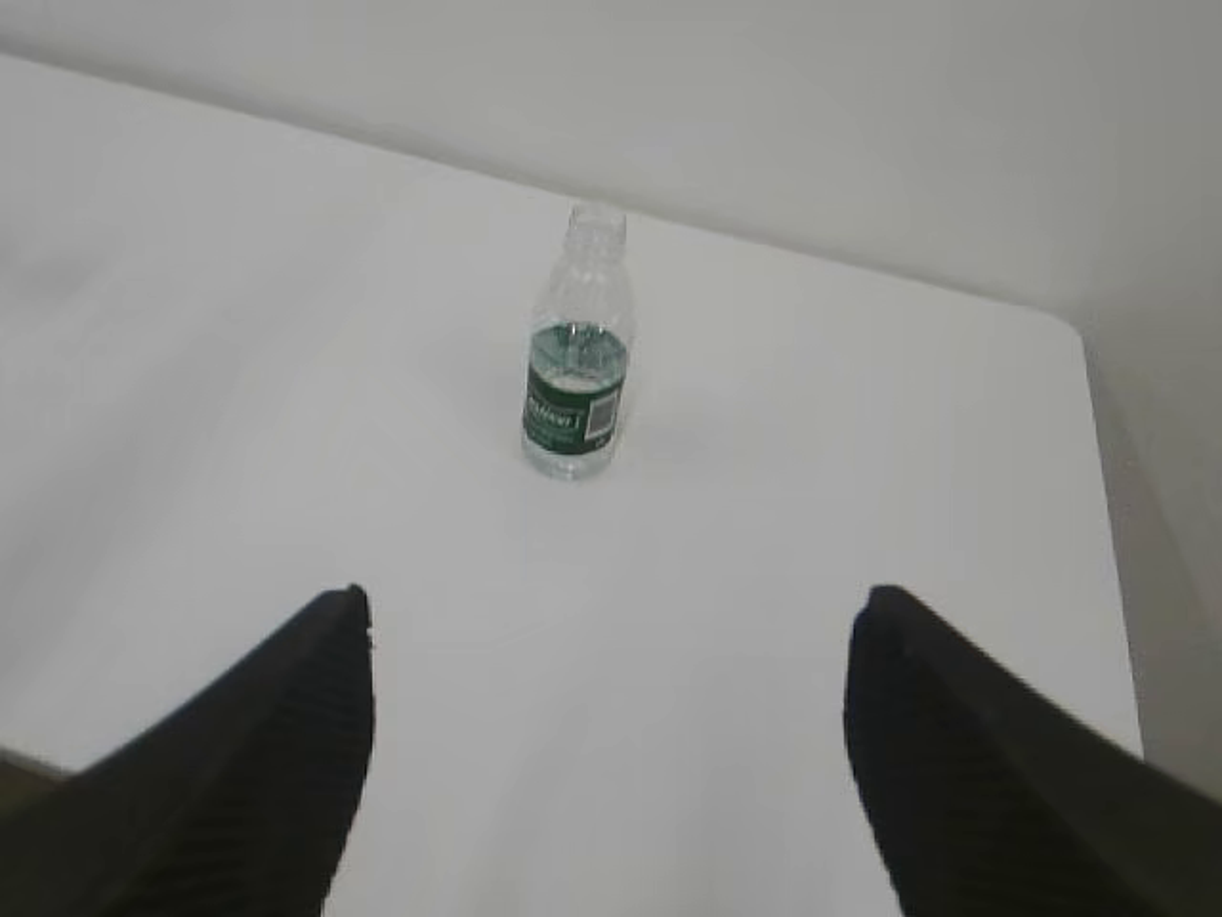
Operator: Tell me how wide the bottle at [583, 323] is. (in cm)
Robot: Around 4.9 cm.
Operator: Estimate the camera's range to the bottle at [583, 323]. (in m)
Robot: Around 0.451 m.
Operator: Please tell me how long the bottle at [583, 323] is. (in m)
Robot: Around 0.143 m.
